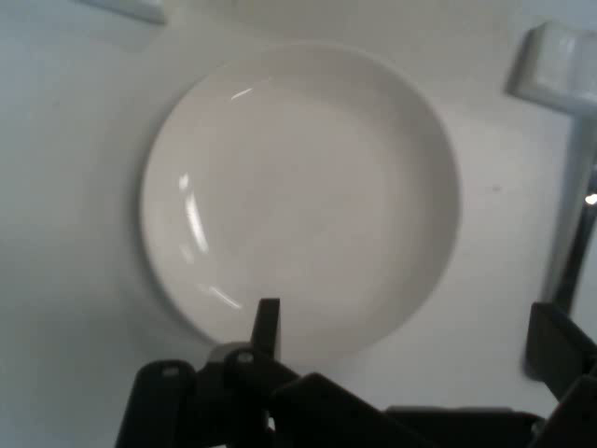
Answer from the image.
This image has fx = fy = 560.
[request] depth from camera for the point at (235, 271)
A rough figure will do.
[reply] That's 32 centimetres.
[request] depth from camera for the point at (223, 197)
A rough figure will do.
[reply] That's 33 centimetres.
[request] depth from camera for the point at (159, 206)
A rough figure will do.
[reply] That's 31 centimetres.
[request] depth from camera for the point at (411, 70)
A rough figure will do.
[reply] That's 34 centimetres.
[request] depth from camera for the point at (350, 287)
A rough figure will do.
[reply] That's 33 centimetres.
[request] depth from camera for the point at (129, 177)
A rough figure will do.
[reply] That's 33 centimetres.
